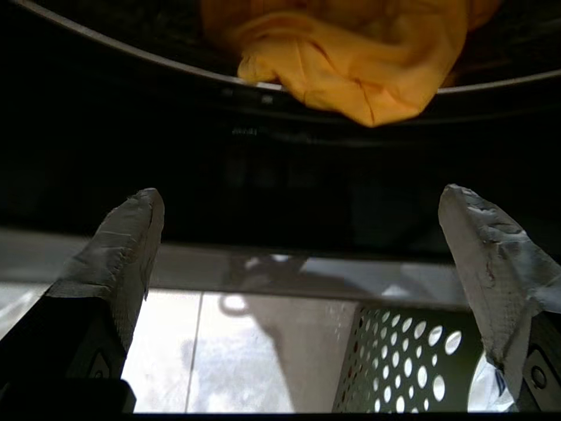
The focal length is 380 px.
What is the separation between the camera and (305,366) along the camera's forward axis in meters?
0.582

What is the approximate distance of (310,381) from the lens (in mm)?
582

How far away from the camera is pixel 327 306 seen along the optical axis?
0.595 metres

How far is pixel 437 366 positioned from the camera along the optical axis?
1.136 feet

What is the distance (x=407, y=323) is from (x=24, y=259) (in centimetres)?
37.0

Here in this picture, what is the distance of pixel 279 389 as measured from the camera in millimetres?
574

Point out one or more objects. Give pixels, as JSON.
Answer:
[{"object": "lip", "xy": [519, 81]}]

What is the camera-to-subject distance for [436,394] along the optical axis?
1.106 feet

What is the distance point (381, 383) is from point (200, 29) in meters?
0.414

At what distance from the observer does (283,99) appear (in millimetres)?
204

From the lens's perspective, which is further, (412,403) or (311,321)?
(311,321)

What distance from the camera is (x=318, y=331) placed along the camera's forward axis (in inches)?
23.16

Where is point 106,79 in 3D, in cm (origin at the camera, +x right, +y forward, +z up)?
(-8.6, 18.3, 6.5)

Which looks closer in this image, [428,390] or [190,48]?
[190,48]

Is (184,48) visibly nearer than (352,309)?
Yes

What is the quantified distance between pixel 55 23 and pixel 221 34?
0.076m

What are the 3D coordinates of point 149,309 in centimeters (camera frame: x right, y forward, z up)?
(-19.1, 54.5, -14.4)

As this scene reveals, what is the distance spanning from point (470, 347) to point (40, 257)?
327 mm
